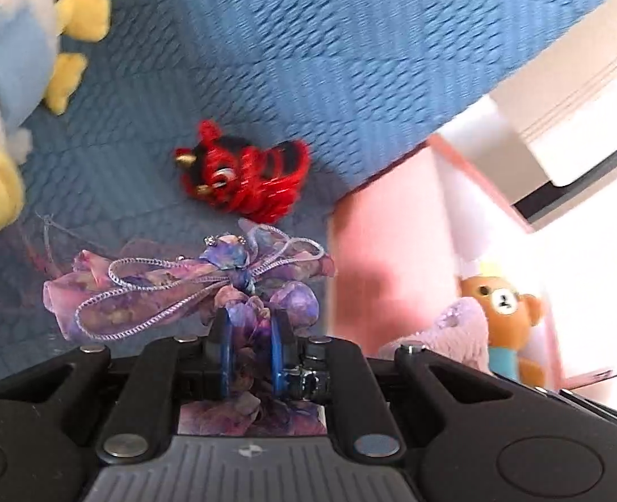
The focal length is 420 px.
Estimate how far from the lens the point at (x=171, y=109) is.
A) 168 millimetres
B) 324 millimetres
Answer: B
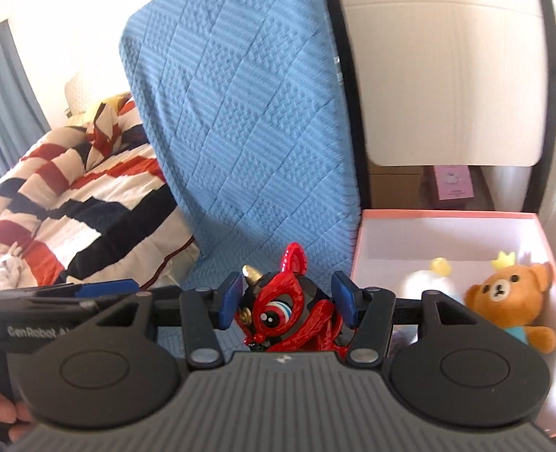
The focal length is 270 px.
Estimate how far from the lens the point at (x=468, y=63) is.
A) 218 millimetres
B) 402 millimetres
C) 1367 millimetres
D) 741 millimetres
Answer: A
